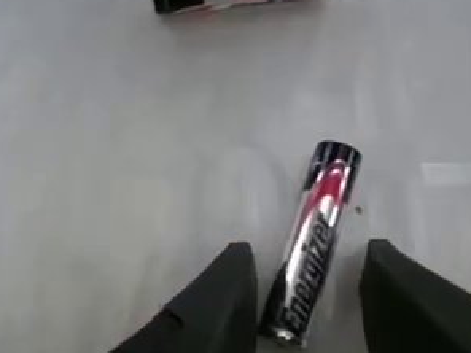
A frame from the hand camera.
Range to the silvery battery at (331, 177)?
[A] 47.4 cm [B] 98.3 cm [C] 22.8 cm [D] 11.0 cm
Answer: D
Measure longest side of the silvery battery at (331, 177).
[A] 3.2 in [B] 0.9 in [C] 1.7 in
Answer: C
